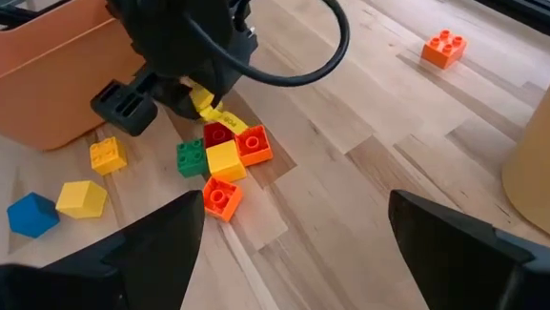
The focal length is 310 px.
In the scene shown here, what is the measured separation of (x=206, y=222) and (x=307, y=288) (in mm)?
113

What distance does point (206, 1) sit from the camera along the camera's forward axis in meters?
0.169

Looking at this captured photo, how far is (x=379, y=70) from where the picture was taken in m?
0.362

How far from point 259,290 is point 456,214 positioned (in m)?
0.214

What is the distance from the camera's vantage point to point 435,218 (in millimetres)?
81

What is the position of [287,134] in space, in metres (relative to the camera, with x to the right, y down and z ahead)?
(0.013, -0.022, 0.338)

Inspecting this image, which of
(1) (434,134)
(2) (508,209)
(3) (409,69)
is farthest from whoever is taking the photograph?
(3) (409,69)

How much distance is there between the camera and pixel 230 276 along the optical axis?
0.273 metres

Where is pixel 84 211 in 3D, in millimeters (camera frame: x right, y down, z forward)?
(-192, 57, 307)

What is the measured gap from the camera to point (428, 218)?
8.4cm

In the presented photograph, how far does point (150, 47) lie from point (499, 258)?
0.177 metres

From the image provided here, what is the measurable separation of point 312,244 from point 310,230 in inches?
0.51

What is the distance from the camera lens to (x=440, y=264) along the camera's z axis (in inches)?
3.16

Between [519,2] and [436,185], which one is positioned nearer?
[436,185]

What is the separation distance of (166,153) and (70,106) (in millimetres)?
120

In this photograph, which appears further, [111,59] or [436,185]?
[111,59]

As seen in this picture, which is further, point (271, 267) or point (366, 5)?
point (366, 5)

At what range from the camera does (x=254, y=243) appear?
0.284m

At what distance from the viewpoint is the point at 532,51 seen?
33.9cm

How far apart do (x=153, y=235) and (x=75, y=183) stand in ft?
0.983

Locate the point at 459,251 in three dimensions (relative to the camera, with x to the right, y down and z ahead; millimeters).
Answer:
(43, 23, 73)

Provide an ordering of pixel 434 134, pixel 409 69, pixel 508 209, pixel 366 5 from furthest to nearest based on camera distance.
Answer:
pixel 366 5
pixel 409 69
pixel 434 134
pixel 508 209

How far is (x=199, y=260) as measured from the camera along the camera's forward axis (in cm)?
28.4
